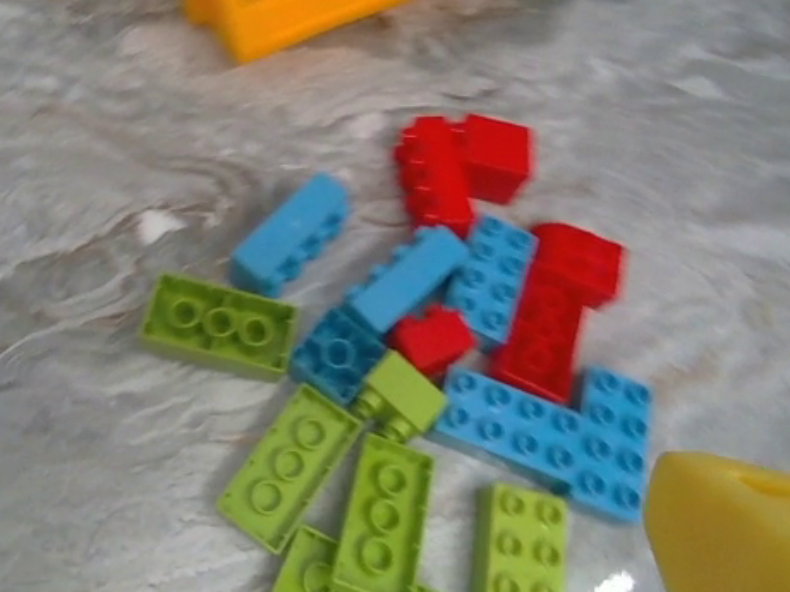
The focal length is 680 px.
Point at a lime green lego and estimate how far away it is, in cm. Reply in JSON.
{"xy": [267, 498], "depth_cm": 27.6}
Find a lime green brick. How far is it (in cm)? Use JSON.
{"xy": [206, 323], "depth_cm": 29.3}
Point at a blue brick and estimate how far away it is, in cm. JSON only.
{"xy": [294, 235], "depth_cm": 30.7}
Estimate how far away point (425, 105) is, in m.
0.40
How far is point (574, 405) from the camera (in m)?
0.32
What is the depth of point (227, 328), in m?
0.30
